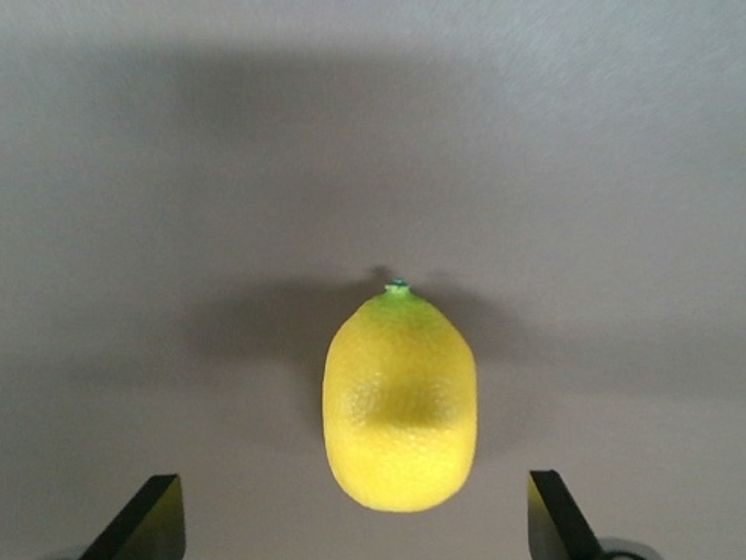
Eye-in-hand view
Q: The lemon width? [centimetres]
A: about 5.6cm
Q: I want to know how far the lemon is from the camera. [centimetres]
A: about 20.0cm
Q: Give the true size of the lemon along its longest axis. [centimetres]
A: about 8.7cm
